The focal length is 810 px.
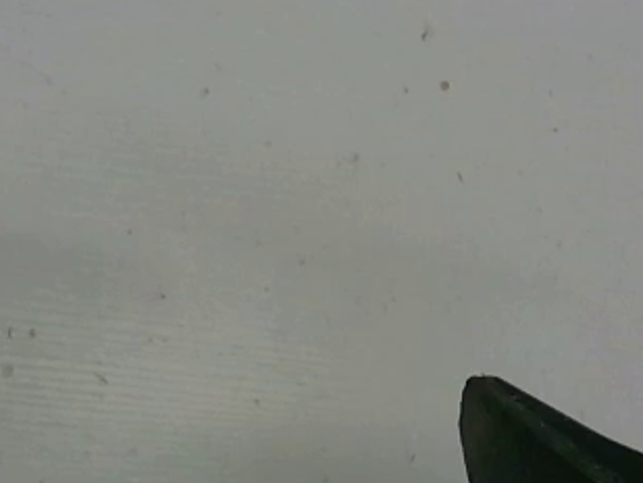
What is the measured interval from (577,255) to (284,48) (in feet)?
0.608

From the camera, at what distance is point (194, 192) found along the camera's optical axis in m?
0.330

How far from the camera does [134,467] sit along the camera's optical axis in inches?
11.41

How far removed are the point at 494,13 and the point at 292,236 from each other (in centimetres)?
18.0

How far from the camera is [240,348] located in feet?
1.058

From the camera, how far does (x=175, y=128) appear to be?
334 millimetres

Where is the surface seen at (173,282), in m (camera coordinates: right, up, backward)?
(-0.058, -0.016, -0.316)

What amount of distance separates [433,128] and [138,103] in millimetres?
147

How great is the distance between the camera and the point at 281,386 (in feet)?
1.075

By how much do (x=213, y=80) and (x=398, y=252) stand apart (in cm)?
11.2

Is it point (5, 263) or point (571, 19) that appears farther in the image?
point (571, 19)

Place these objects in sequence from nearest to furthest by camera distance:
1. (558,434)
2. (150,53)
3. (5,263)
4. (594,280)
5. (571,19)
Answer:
(558,434) < (5,263) < (150,53) < (594,280) < (571,19)

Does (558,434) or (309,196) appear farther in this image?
(309,196)

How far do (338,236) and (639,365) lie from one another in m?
0.194

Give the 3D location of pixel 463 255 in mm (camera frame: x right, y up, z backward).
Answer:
(66, -7, -391)

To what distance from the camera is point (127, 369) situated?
11.74 inches

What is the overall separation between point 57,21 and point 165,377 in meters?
0.147

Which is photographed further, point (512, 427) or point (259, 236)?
point (259, 236)

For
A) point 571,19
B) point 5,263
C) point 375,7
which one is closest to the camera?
point 5,263

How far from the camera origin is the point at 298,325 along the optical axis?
0.338 metres

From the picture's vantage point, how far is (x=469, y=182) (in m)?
0.404

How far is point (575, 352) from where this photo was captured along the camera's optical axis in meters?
0.419

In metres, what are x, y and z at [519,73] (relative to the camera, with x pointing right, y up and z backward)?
(0.102, 0.086, -0.439)
